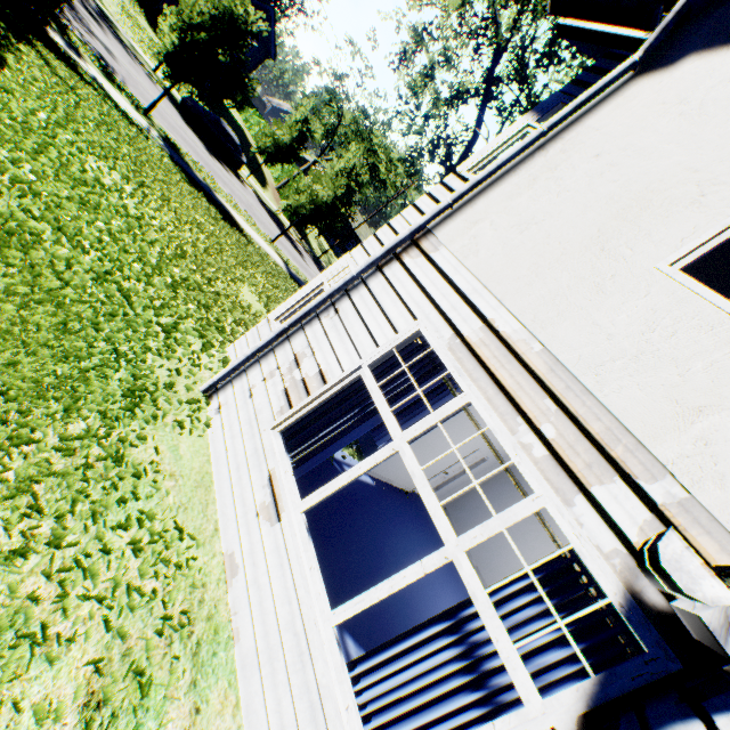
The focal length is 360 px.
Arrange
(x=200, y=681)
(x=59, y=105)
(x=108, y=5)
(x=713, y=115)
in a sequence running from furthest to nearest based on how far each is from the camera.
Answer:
(x=108, y=5) → (x=59, y=105) → (x=713, y=115) → (x=200, y=681)

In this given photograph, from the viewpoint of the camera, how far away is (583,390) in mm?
2656

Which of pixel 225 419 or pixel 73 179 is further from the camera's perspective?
pixel 73 179

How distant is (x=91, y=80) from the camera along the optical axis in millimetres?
12125

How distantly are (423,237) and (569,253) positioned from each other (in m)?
1.54

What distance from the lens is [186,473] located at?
12.1ft

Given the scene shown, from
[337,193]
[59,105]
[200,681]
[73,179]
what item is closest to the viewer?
[200,681]

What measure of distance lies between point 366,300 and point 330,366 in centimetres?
86

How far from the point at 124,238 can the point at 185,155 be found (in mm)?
14116

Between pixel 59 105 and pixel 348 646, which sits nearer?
pixel 348 646

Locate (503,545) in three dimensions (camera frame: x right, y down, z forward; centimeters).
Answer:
(421, 549, 1108)

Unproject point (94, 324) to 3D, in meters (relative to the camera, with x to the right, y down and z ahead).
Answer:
(-2.79, -0.42, 3.77)

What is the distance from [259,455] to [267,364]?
1133 mm

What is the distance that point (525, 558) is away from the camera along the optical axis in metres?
10.7

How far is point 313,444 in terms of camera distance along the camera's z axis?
3.92 metres

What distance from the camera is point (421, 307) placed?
371 cm

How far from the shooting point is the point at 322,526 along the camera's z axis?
5316 millimetres

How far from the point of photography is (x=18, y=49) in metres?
7.84

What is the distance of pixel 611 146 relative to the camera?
11.4 feet

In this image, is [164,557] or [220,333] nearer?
[164,557]

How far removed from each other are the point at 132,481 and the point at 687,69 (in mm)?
6298

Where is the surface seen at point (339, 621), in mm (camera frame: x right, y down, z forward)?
(-197, 1962, 2797)

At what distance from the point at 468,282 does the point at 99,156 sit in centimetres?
816
